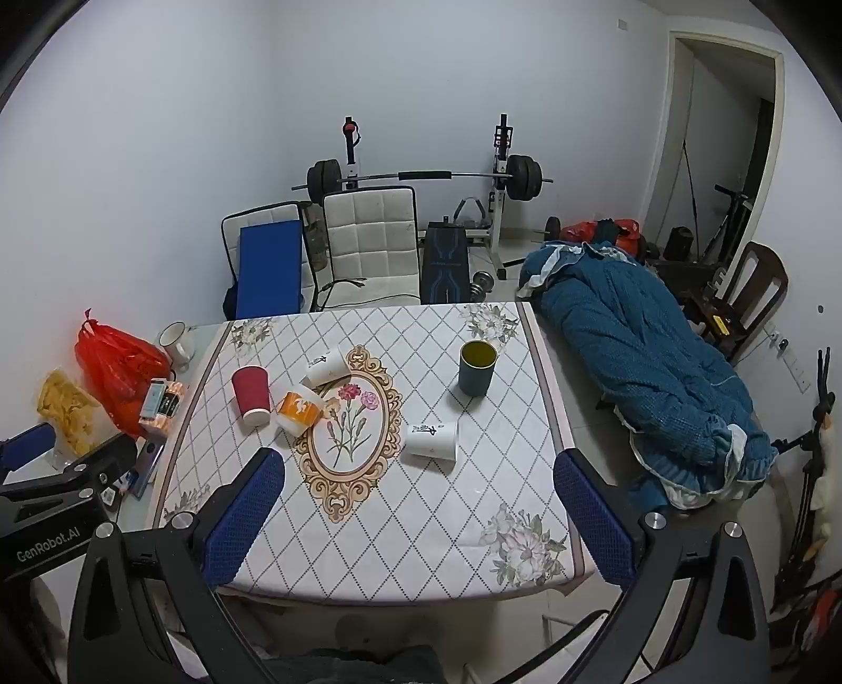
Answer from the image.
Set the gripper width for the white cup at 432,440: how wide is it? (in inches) 2.3
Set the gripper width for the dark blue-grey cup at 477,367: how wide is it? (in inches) 2.7
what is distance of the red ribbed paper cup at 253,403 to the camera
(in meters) 0.600
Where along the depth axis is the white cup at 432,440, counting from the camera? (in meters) 0.545
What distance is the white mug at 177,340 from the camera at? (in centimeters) 69.6
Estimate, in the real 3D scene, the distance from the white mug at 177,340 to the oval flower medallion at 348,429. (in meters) 0.545
